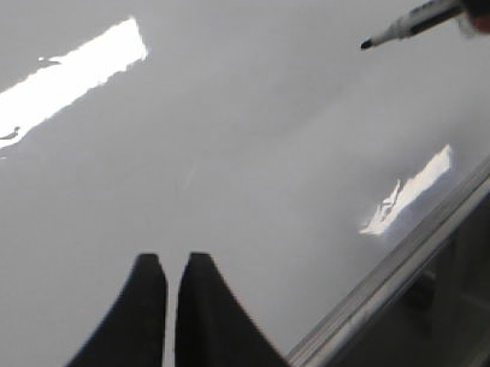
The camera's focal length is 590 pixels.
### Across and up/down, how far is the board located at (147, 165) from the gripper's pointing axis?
left: 0.013 metres, down: 0.092 metres

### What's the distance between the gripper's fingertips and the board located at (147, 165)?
roughly 0.285 metres

